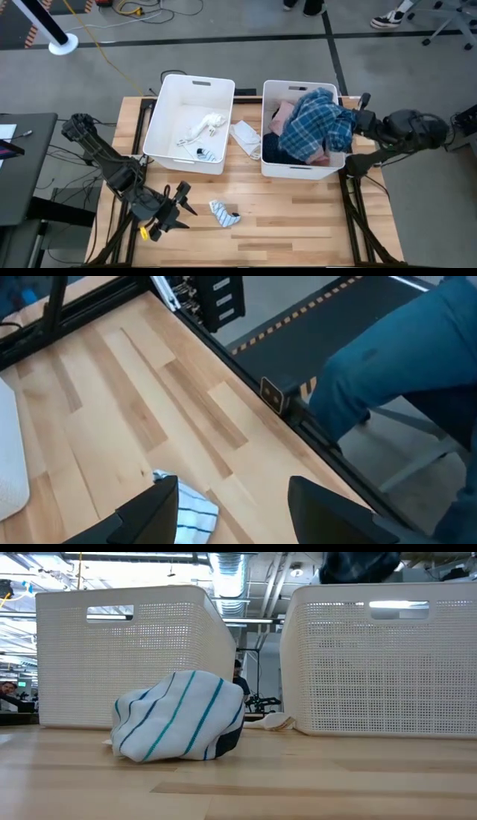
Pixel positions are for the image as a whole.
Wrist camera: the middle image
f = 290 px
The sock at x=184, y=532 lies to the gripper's left.
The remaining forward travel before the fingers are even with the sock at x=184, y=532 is 15.6 centimetres.
